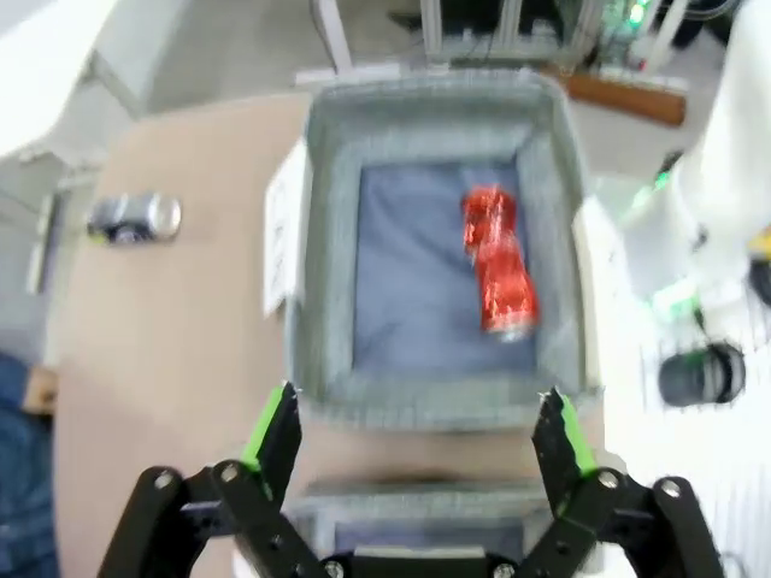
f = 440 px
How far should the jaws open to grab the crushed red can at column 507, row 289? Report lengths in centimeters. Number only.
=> 4.0
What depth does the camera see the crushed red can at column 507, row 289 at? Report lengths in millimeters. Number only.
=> 338
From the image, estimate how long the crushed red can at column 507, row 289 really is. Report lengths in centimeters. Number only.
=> 13.4
